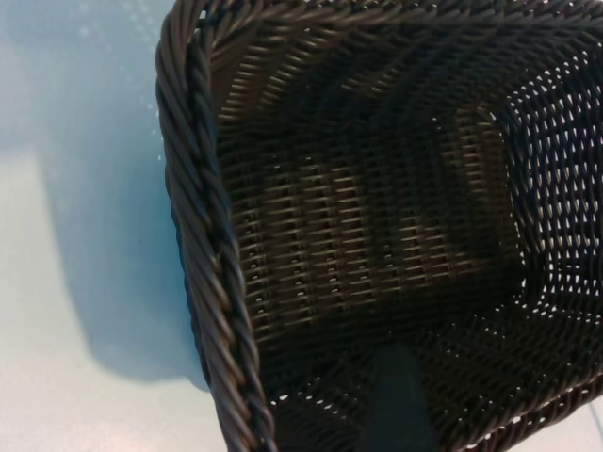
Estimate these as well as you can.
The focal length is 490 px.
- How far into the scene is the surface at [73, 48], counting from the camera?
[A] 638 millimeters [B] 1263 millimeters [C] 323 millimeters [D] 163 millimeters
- [D] 163 millimeters
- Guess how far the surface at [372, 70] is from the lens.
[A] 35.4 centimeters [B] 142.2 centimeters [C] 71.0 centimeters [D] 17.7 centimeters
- [D] 17.7 centimeters
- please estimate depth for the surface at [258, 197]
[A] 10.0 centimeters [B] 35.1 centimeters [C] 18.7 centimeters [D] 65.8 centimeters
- [C] 18.7 centimeters
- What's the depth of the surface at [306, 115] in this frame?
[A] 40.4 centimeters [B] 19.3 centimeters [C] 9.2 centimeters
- [B] 19.3 centimeters
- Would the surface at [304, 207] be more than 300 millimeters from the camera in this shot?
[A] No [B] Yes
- [A] No
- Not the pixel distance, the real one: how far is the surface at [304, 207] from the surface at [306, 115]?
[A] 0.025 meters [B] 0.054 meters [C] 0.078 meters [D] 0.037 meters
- [D] 0.037 meters
